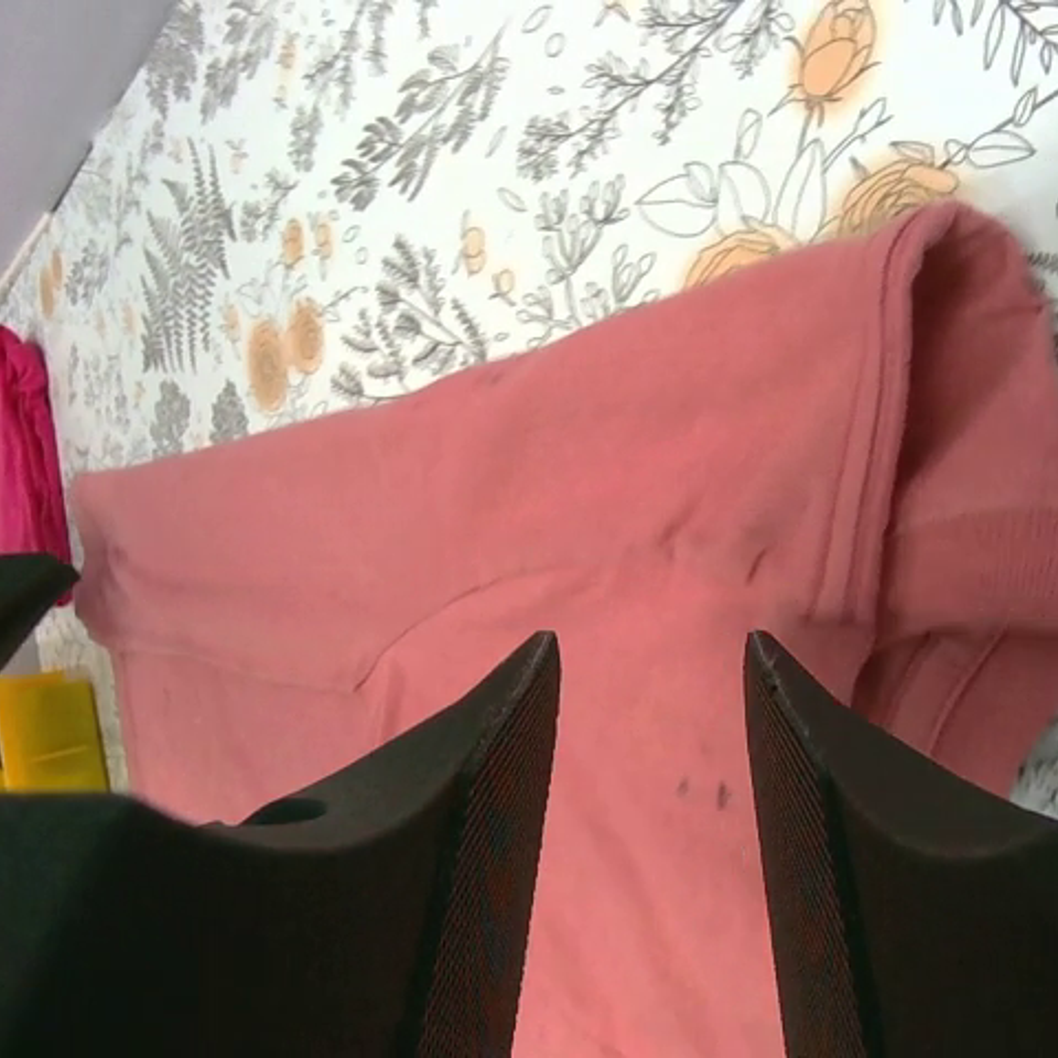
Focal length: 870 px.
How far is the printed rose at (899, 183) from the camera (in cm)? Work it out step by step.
Physical size ≈ 2.0 cm
Edge pixels: (840, 211), (935, 167)
Size in the image = √((935 − 840)² + (211 − 167)²) = 105 px
Distance = focal length × physical size ÷ size in the image = 870 × 2.0 ÷ 105 = 16.6 cm
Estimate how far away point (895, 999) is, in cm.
6.0
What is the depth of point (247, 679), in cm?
42.1
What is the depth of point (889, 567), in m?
0.17
